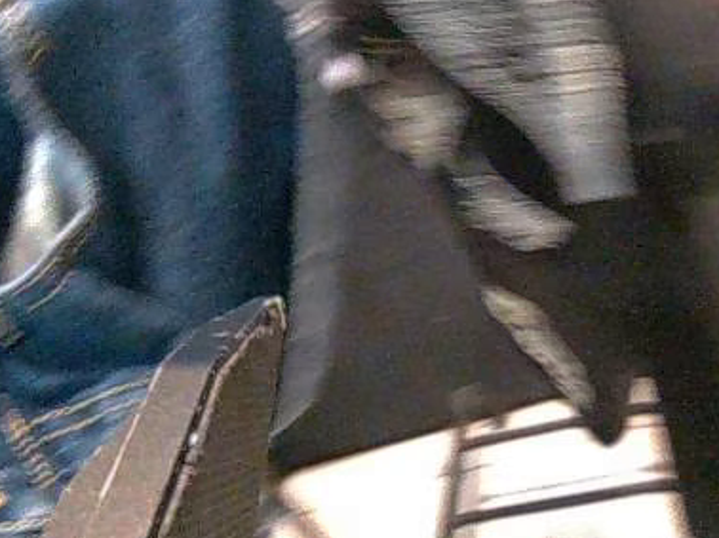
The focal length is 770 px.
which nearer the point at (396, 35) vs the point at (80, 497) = The point at (80, 497).
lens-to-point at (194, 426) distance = 3.2 inches.
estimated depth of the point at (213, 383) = 3.4 inches.
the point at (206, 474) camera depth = 3.2 inches.
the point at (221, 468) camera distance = 3.3 inches.
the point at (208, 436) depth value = 3.2 inches.
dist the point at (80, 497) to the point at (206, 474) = 0.5 inches.
